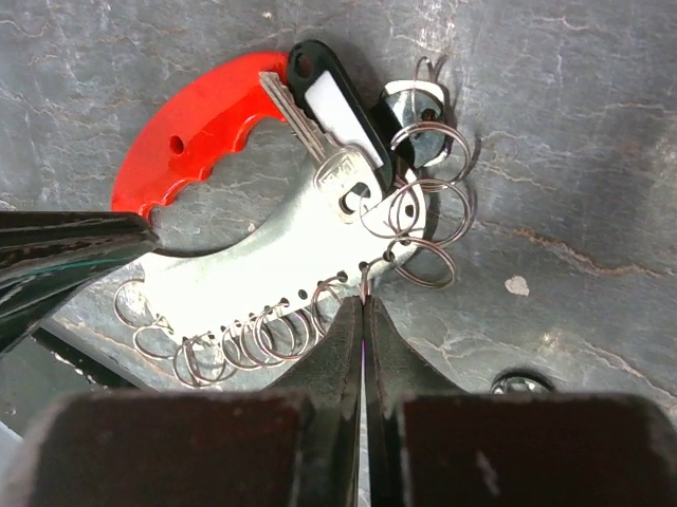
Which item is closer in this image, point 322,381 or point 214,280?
point 322,381

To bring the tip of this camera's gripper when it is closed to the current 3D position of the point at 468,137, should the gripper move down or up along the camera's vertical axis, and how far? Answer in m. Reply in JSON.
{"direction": "up", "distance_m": 0.050}

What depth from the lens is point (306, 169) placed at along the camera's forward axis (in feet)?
0.503

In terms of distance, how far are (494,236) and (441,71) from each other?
49mm

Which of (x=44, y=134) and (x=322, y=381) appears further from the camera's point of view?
(x=44, y=134)

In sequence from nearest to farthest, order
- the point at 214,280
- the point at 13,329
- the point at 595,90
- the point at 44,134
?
the point at 595,90 → the point at 13,329 → the point at 214,280 → the point at 44,134

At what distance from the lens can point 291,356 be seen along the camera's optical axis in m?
0.191

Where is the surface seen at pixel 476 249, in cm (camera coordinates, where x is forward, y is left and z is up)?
(13.6, -4.2, 0.1)

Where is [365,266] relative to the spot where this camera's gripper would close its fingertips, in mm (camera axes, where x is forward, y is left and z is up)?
(4, -1, 13)

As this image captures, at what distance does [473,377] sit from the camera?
0.501 ft

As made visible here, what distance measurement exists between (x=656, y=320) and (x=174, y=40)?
0.176 metres

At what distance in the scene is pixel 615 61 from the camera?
102 mm

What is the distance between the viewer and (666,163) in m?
0.104

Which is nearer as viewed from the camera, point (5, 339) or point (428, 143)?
point (428, 143)

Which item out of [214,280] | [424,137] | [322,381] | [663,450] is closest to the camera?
[663,450]

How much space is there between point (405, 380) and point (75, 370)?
0.273 m

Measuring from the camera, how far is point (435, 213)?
0.138 m

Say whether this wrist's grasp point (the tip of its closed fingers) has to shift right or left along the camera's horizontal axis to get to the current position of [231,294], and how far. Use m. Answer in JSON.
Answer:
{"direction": "left", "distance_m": 0.052}

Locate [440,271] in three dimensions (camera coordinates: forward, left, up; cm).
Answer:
(14.4, -3.3, -0.6)

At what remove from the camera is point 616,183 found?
111 millimetres

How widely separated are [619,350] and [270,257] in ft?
0.392

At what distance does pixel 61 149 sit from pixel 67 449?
0.718ft

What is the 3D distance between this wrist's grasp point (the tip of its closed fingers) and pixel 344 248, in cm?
2.1

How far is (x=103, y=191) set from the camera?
0.693 ft

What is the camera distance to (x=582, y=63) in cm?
10.6

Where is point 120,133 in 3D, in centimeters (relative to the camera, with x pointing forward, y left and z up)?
(19.2, 8.9, 4.9)
